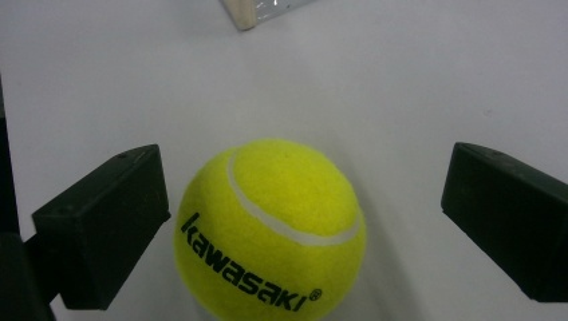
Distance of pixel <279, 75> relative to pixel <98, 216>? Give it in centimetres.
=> My estimate is 13.2 cm.
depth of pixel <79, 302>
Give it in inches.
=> Approximately 2.4 in.
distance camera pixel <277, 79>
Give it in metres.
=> 0.171 m from the camera.
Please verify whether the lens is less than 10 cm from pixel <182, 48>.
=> no
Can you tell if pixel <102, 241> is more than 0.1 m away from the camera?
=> no
